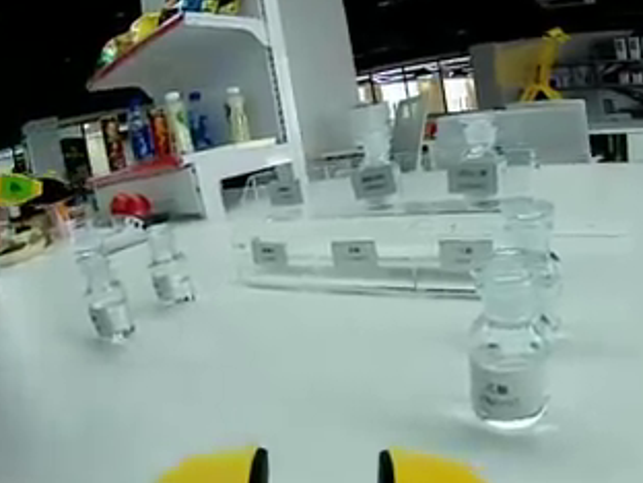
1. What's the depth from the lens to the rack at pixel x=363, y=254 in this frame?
Around 0.42 meters.
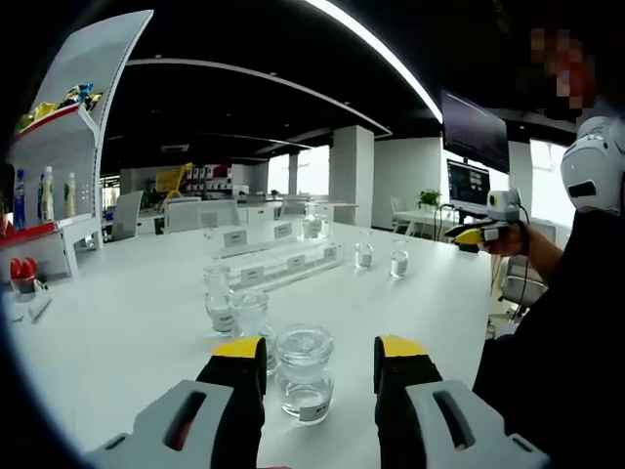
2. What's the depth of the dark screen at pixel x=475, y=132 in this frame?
Around 0.73 meters.
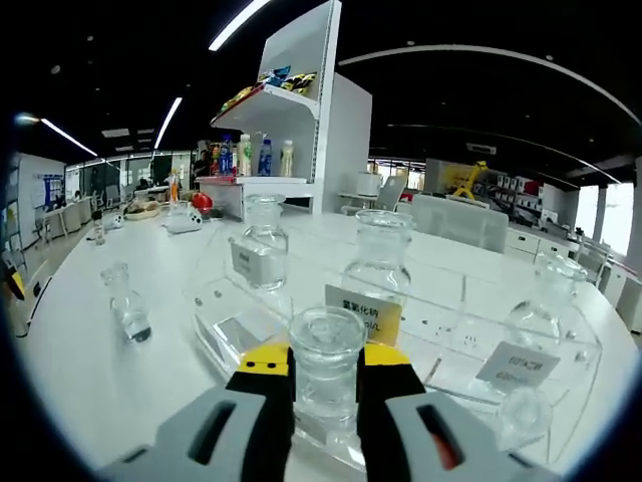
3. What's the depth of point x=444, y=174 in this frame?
Around 4.73 meters.
